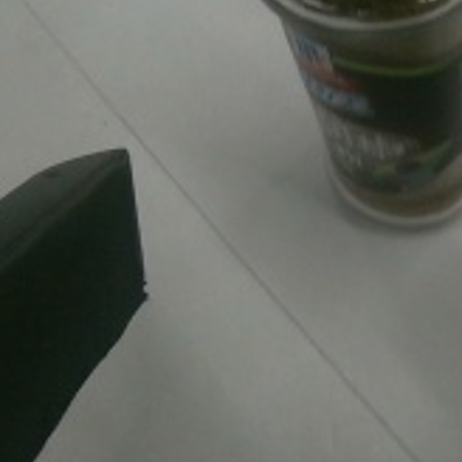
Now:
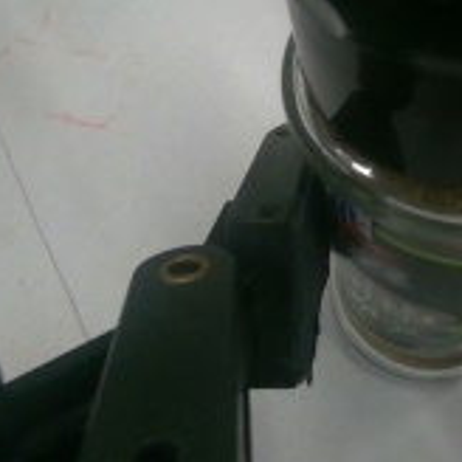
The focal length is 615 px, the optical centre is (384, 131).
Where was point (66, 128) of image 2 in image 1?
out of view
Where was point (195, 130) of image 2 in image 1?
out of view
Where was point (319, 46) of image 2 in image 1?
on the gripper
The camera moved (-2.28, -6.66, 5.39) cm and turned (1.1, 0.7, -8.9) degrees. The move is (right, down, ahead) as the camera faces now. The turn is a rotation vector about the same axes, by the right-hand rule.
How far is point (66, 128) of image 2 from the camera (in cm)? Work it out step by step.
In image 1: out of view, so can't triangulate
Depth ≈ 16.2 cm
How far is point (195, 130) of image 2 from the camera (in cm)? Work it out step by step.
In image 1: out of view, so can't triangulate
Depth ≈ 16.1 cm
